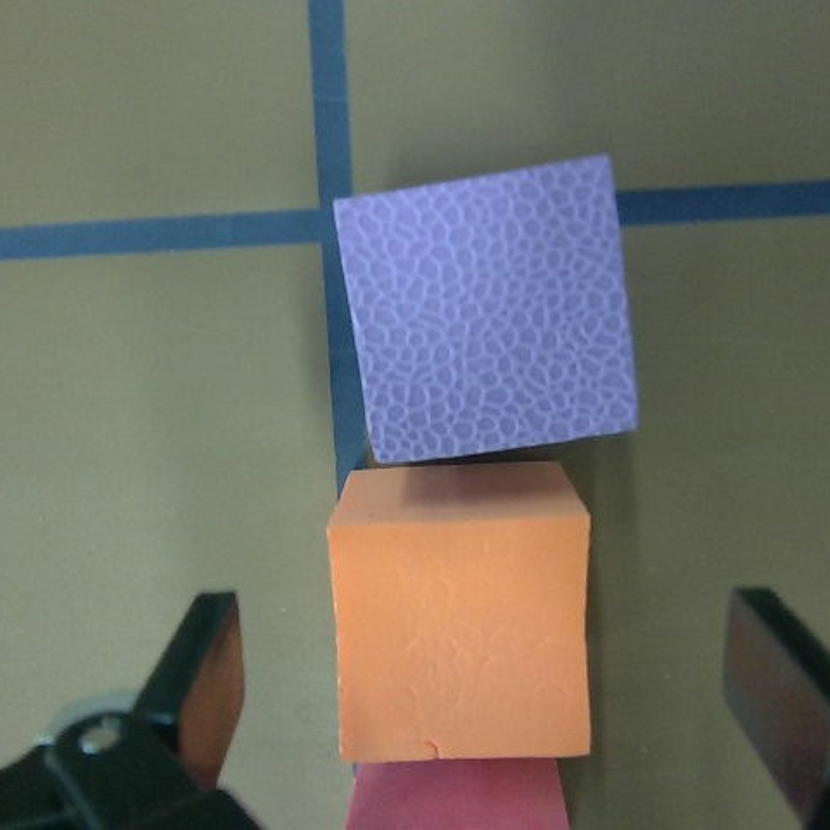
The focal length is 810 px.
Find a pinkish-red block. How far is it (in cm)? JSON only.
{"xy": [507, 794], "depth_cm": 22.5}
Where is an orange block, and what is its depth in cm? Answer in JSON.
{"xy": [457, 562], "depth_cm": 18.7}
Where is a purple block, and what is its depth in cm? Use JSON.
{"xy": [485, 280], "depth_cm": 17.4}
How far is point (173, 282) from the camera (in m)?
0.241
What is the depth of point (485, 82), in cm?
22.7
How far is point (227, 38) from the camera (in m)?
0.228
